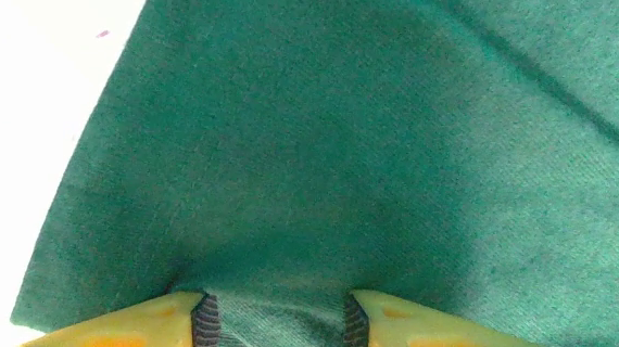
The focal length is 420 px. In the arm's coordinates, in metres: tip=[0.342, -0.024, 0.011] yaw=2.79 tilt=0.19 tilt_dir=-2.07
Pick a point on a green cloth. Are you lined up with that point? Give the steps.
Green cloth: at (362, 91)
Where the gripper would land: (277, 310)
Gap right in the picture ≈ 0.016 m
Gap up in the picture ≈ 0.049 m
Picture right, in the arm's axes = (cos(yaw), sin(yaw)) = (cos(2.79), sin(2.79)) = (-0.939, 0.344)
Picture up, in the arm's axes = (-sin(yaw), cos(yaw)) = (-0.344, -0.939)
Move = gap right × picture right + gap up × picture up = 0.016 × (-0.939, 0.344) + 0.049 × (-0.344, -0.939) = (-0.032, -0.041) m
Goal = tip + move = (0.342, -0.024) + (-0.032, -0.041) = (0.310, -0.065) m
Distance to move = √((-0.032)² + (-0.041)²) = 0.052 m
Lined up (within 0.02 m)? 0.052 ≥ 0.02, so no
